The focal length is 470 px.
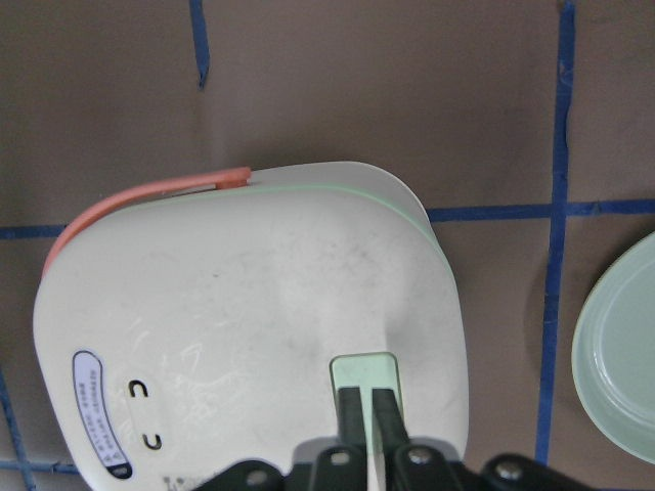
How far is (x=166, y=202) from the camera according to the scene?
0.195 metres

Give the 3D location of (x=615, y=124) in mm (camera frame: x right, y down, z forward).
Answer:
(185, -78, 310)

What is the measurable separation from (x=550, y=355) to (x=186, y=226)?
299mm

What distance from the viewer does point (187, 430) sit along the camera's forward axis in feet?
0.638

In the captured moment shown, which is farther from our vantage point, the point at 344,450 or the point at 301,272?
the point at 301,272

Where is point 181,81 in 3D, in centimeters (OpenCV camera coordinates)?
(-10.9, -11.6, 34.0)

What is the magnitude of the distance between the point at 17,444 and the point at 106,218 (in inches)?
15.60

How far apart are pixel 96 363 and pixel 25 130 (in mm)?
263

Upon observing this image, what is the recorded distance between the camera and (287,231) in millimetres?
172

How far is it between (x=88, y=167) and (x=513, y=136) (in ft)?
1.037

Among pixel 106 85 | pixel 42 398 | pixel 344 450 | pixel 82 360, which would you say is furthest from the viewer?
pixel 42 398

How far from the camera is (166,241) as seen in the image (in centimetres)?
18.0

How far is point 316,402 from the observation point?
0.184 metres

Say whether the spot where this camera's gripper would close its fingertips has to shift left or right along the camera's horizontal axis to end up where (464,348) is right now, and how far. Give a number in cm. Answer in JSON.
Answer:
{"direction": "right", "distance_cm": 4.1}

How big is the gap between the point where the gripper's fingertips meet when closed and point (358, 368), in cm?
2.2

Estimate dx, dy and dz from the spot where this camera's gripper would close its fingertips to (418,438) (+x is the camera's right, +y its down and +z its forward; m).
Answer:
(0.022, 0.016, 0.024)

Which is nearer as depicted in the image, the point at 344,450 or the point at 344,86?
the point at 344,450

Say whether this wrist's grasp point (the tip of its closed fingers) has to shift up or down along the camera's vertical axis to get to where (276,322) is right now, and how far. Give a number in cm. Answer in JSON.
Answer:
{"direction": "up", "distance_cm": 3.0}

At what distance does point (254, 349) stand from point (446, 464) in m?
0.091

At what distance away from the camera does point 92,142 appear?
0.361 m

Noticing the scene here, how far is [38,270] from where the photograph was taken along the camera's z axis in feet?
1.308

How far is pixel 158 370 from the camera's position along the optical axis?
0.189 meters

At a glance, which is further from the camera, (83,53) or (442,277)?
(83,53)

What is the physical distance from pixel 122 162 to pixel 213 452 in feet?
0.819

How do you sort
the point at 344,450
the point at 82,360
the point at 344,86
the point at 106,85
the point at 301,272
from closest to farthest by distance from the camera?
the point at 344,450
the point at 301,272
the point at 82,360
the point at 344,86
the point at 106,85

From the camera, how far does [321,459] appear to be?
0.112 meters

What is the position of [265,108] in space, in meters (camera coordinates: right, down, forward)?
(-0.049, -0.095, 0.337)
